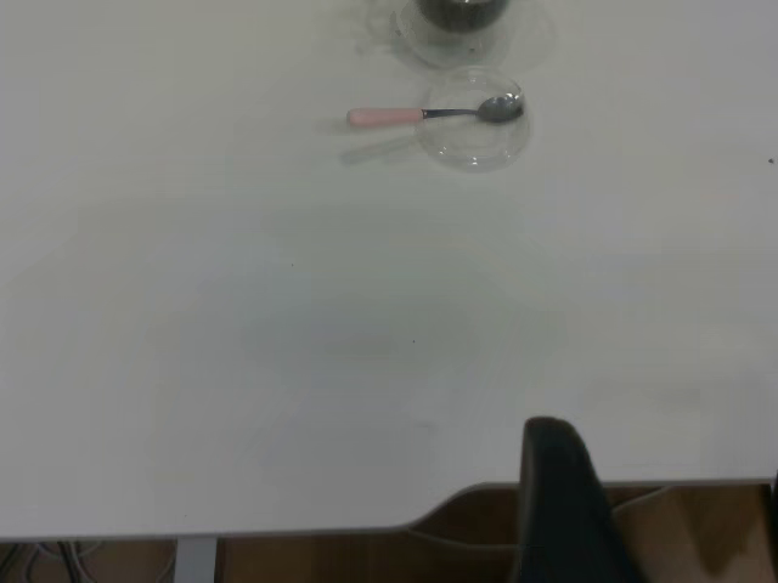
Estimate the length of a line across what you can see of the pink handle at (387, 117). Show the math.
True span ~ 5.7 cm
Edges: (348, 117), (422, 117)
Span in the image = 422 - 348 = 74 px
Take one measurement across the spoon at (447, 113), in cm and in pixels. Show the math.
True span ~ 13.3 cm
Edges: (351, 124), (521, 106)
Span in the image = sqrt((521 - 351)**2 + (124 - 106)**2) = 171 px
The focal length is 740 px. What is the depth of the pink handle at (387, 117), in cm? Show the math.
Distance from the camera = focal length * true span / span in the image = 740 * 5.7 / 74 = 57.0 cm
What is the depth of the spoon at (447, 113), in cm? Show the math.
Distance from the camera = focal length * true span / span in the image = 740 * 13.3 / 171 = 57.6 cm
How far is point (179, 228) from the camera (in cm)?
52.9
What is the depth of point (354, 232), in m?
0.535
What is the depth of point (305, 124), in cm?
57.1
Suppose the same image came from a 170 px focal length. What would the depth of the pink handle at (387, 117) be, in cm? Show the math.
Distance from the camera = focal length * true span / span in the image = 170 * 5.7 / 74 = 13.1 cm
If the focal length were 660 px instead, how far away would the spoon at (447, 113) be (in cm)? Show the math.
Distance from the camera = focal length * true span / span in the image = 660 * 13.3 / 171 = 51.3 cm
